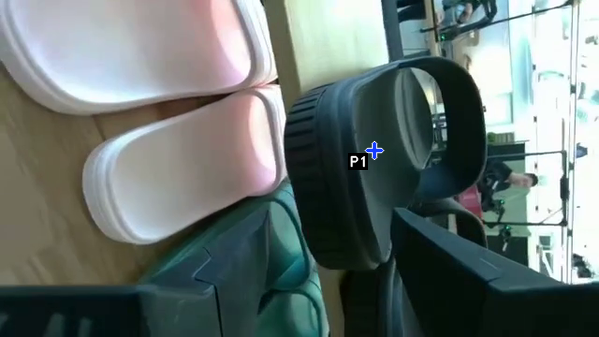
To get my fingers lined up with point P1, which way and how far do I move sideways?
right by 2.7 centimetres

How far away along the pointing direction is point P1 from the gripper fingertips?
6.3 centimetres

